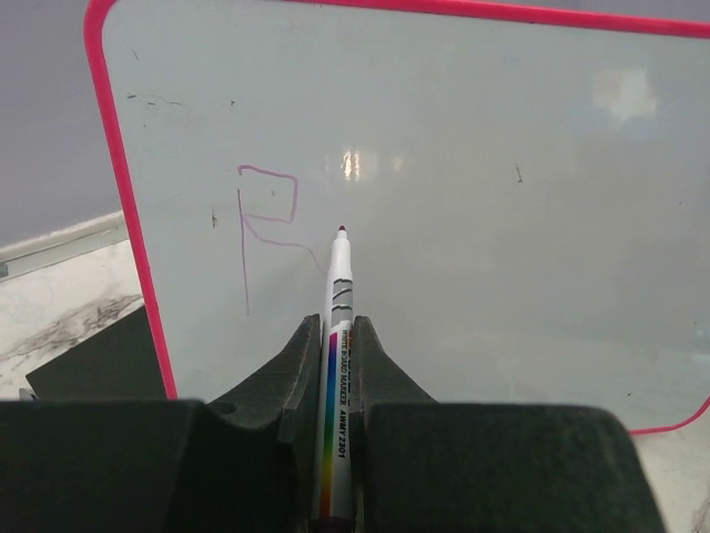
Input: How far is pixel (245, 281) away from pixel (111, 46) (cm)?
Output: 11.9 centimeters
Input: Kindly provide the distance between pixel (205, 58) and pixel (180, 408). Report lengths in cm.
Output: 17.1 centimeters
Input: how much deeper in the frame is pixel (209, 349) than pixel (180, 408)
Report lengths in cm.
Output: 21.7 centimeters
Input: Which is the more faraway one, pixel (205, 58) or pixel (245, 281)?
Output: pixel (245, 281)
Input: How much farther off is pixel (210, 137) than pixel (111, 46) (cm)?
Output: 2.5 centimeters
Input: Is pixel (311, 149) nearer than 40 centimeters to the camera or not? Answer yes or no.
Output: yes
